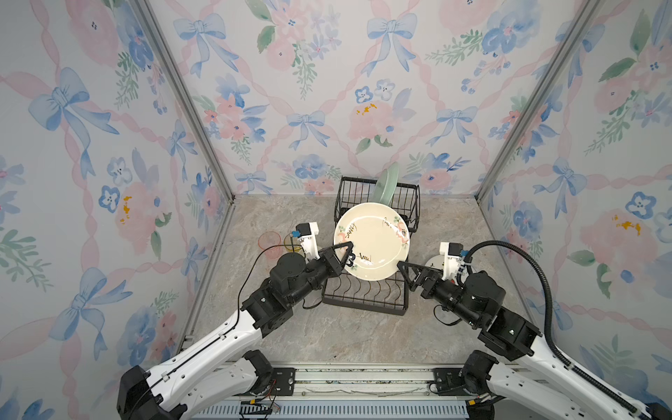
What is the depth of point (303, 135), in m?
1.026
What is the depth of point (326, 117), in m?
0.978
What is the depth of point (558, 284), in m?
0.823
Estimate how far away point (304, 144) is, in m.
1.057
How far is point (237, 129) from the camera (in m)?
0.998
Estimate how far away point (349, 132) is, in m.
1.024
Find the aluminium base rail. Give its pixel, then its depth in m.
(408, 392), 0.738 m
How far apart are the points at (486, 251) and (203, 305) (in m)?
1.088
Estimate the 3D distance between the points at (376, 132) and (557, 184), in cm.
62.6
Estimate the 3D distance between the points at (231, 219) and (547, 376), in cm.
114.6
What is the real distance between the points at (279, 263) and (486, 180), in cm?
106.9
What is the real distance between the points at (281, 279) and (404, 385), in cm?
53.9
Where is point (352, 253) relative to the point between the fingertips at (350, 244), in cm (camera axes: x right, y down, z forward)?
0.6, 2.4, -0.7
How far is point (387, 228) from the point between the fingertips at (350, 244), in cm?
10.7
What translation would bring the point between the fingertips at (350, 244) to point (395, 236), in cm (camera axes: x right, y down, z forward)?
11.9, -2.0, 1.1
